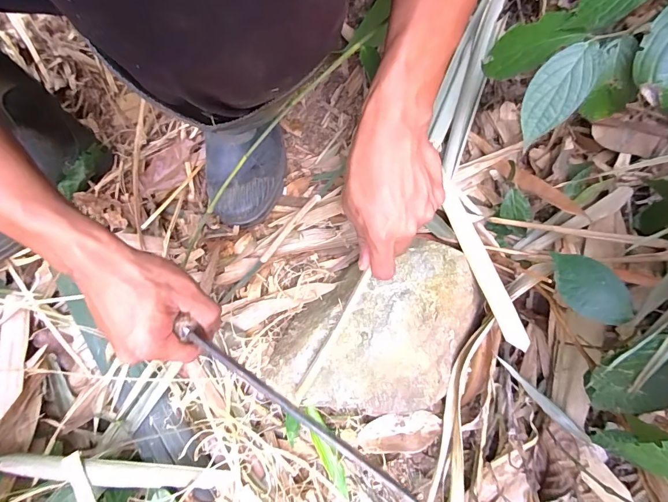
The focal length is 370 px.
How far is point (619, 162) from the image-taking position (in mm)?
386

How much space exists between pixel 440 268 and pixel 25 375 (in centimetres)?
52.8

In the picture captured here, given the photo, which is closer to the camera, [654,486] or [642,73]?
[642,73]

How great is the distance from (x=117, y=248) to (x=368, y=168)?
0.695 feet

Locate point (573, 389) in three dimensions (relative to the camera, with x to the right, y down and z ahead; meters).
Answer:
(0.250, 0.145, 0.387)

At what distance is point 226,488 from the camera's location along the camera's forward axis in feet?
1.355

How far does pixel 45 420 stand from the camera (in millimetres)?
460

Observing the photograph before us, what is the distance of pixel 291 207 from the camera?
1.641ft

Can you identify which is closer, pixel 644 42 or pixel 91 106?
pixel 644 42

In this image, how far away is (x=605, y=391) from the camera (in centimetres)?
27.8

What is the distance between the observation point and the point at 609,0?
26.4cm

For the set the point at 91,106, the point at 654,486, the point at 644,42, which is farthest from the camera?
the point at 91,106

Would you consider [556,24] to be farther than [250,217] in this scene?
No

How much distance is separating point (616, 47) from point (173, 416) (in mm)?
572

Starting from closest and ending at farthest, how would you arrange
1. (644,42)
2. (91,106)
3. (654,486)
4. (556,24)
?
(644,42), (556,24), (654,486), (91,106)

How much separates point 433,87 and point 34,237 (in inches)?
13.04

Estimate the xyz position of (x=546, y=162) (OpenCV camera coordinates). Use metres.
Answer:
(0.240, -0.099, 0.418)

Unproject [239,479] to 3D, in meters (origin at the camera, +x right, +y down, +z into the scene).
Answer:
(-0.106, 0.257, 0.417)

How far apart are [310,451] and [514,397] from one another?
0.234 metres

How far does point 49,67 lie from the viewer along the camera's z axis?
0.566 meters

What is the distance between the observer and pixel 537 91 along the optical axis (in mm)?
295

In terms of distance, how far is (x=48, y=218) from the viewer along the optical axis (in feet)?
0.907

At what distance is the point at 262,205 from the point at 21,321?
14.04 inches
